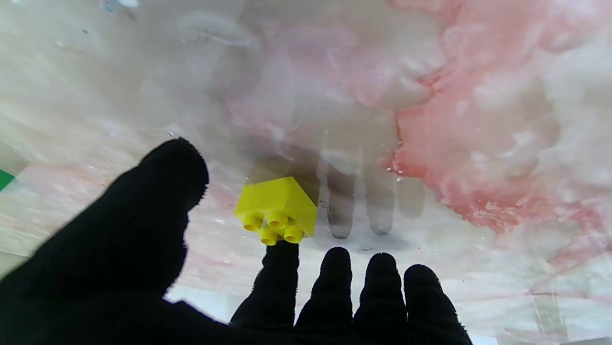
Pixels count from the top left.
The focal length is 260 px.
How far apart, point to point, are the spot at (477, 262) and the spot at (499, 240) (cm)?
3.7
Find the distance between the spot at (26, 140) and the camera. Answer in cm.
14.9
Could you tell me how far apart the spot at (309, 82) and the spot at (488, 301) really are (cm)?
28.8
